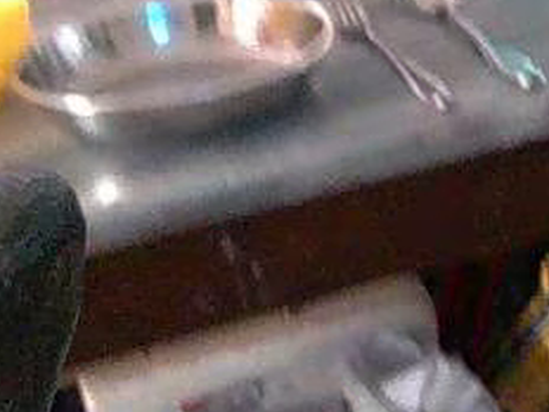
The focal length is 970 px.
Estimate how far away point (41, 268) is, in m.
0.089
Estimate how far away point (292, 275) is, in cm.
47.1
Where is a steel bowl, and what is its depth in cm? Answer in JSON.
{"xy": [192, 65], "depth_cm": 52.1}
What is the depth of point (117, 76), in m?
0.510
